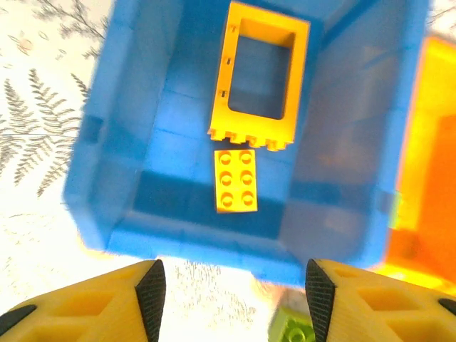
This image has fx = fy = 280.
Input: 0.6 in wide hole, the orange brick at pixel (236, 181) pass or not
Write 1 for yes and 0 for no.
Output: 0
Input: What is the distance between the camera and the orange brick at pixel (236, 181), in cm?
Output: Roughly 21 cm from the viewpoint.
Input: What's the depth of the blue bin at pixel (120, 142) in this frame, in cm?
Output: Roughly 15 cm.
